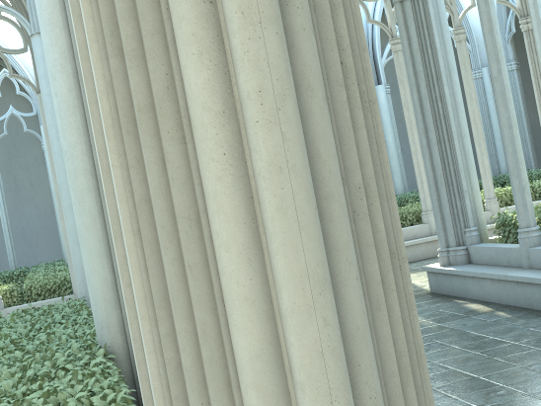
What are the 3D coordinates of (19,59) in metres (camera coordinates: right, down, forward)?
(-6.71, -3.82, 22.97)

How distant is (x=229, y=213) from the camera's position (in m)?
1.97

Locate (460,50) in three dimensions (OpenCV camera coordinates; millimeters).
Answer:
(3559, -2858, 16667)

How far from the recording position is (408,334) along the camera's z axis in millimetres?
2242

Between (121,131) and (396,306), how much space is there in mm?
800

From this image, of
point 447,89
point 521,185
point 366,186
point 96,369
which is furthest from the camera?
point 447,89

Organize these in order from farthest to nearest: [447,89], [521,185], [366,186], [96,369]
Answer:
[447,89]
[521,185]
[96,369]
[366,186]

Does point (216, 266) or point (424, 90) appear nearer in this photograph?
point (216, 266)

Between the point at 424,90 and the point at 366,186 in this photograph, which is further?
the point at 424,90

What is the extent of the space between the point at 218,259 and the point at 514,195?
8406mm

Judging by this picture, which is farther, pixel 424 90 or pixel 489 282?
pixel 424 90

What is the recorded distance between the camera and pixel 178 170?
2.04m

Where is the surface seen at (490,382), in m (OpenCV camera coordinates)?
(1.66, 1.36, 6.77)

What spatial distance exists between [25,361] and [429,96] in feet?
22.8

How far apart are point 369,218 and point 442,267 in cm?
945

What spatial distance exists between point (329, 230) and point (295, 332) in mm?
253

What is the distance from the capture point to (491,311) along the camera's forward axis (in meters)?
9.69

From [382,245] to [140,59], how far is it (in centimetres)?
74

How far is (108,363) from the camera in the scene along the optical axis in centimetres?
523

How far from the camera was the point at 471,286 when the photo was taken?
1069cm

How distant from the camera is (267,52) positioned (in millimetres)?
1902

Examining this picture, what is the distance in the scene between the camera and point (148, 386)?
2.51 metres

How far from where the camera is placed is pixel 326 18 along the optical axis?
2138 mm
